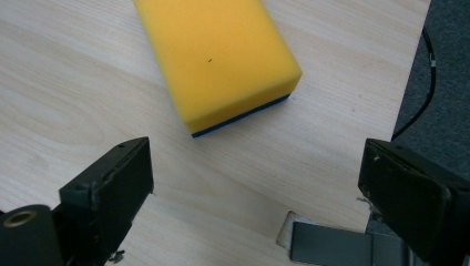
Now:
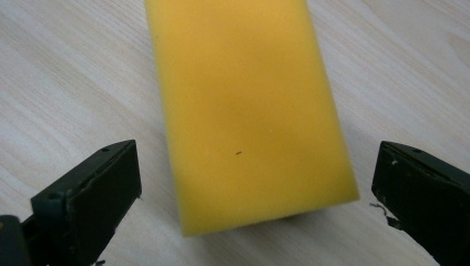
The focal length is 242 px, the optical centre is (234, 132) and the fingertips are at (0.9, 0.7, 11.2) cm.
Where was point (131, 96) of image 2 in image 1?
[126, 63]
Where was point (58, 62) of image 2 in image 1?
[65, 50]
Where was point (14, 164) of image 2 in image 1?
[45, 129]
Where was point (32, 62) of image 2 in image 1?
[46, 54]
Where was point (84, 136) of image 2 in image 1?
[96, 98]
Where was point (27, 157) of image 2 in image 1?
[53, 122]
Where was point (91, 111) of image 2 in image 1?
[97, 79]
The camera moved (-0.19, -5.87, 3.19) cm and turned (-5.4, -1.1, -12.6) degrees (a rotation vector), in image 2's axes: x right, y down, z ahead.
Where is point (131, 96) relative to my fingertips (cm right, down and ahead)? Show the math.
Match in image 1: (126, 63)
Lens distortion: small
Without the rotation = (126, 63) rotated by (5.4, 1.1, 12.6) degrees = (148, 16)
Disparity in y = 16 - 96 = -80 px
Pixels from centre = 16 - 132 = -116 px
Depth = (focal length * move down - pixels from centre * move ahead) / disparity = (242 * (-5.87) - (-116) * 3.19) / (-80) = (-1420.54 - (-370.04)) / (-80) = -1050.5 / (-80) = 13.1 cm
Right of the camera = (x - centre x) * depth / focal length = (131 - 234) * 13.1 / 242 = -5.6 cm
Down from the camera = (y - centre y) * depth / focal length = (96 - 132) * 13.1 / 242 = -1.9 cm
From the fingertips = (right, down, depth) - fingertips = (-5.6, -1.9, 13.1) - (0.9, 0.7, 11.2) = (-6.5, -2.6, 1.9) cm
If I closed now, would that point be between the fingertips? no
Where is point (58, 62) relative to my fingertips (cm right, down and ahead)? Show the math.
Match in image 1: (65, 50)
Lens distortion: small
Without the rotation = (65, 50) rotated by (5.4, 1.1, 12.6) degrees = (90, -11)
Disparity in y = -11 - 62 = -73 px
Pixels from centre = -11 - 132 = -143 px
Depth = (focal length * move down - pixels from centre * move ahead) / disparity = (242 * (-5.87) - (-143) * 3.19) / (-73) = (-1420.54 - (-456.17)) / (-73) = -964.37 / (-73) = 13.2 cm
Right of the camera = (x - centre x) * depth / focal length = (58 - 234) * 13.2 / 242 = -9.6 cm
Down from the camera = (y - centre y) * depth / focal length = (62 - 132) * 13.2 / 242 = -3.8 cm
From the fingertips = (right, down, depth) - fingertips = (-9.6, -3.8, 13.2) - (0.9, 0.7, 11.2) = (-10.5, -4.5, 2.0) cm
If I closed now, would that point be between the fingertips? no
